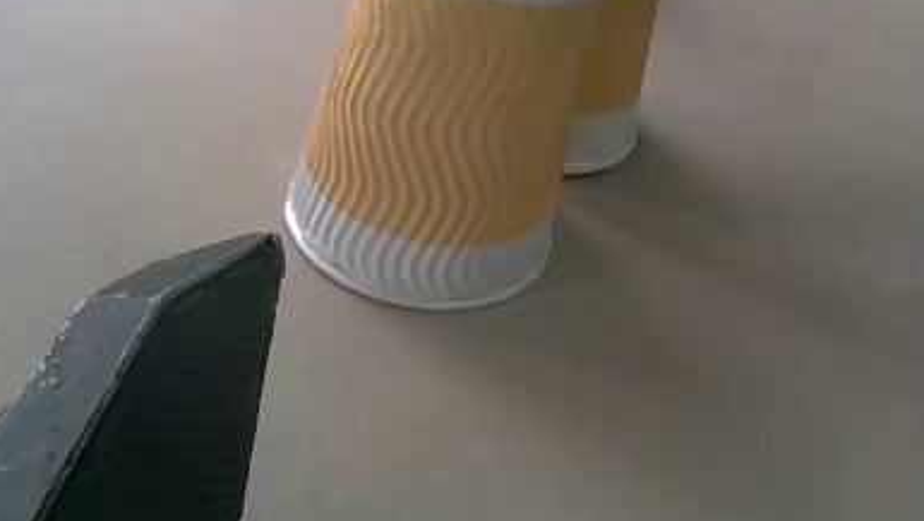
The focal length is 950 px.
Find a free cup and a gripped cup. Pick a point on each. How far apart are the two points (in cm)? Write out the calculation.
Free cup: pixel (454, 97), depth ≈ 20.2 cm
Gripped cup: pixel (625, 22), depth ≈ 27.0 cm
Difference across the image ≈ 5.2 cm
Depth difference = 27.0 − 20.2 = 6.8 cm
Distance = √(difference across the image² + depth difference²) = √(5.2² + 6.8²) = 8.6 cm
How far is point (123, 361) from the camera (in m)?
0.068
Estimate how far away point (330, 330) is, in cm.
21.4
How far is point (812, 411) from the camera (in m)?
0.233
